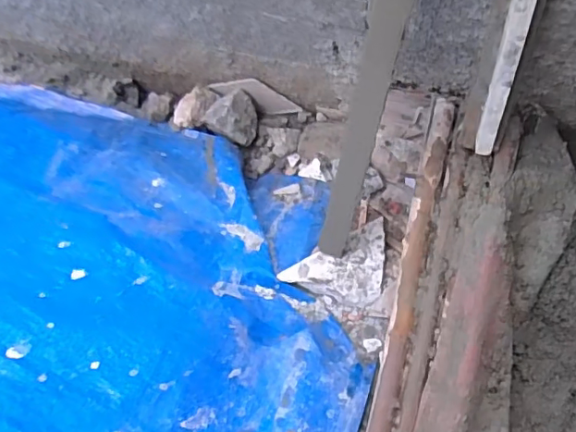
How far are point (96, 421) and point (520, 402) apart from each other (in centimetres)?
94.6

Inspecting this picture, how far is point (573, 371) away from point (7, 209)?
1.388 metres

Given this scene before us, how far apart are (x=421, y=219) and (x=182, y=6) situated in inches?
32.21

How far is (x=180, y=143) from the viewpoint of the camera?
1.684 m

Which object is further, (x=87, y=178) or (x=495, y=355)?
(x=87, y=178)

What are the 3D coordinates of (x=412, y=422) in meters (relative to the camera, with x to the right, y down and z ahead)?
(0.268, 0.439, 1.098)

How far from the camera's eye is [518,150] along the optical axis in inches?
47.27

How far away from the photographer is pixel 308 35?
1.359 m

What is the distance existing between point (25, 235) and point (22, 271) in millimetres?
99

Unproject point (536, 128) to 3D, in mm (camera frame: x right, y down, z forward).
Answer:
(612, -215, 1240)

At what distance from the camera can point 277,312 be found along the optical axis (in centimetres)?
145.7

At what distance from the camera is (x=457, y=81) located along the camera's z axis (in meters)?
1.335

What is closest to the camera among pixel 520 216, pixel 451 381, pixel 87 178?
pixel 451 381

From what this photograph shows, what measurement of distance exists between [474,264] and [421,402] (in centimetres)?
32.2

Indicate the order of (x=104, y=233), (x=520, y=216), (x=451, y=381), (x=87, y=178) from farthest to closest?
1. (x=87, y=178)
2. (x=104, y=233)
3. (x=520, y=216)
4. (x=451, y=381)

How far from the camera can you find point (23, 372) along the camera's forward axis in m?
1.088

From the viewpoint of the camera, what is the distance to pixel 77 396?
1102 millimetres

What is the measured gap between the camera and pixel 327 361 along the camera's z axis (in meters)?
1.385

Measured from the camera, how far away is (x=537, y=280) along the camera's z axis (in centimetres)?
120.8

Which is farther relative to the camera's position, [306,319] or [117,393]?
[306,319]

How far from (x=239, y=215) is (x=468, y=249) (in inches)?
26.65

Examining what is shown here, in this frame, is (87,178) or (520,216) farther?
(87,178)

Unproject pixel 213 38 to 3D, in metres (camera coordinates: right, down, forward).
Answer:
(-0.193, -0.484, 1.526)
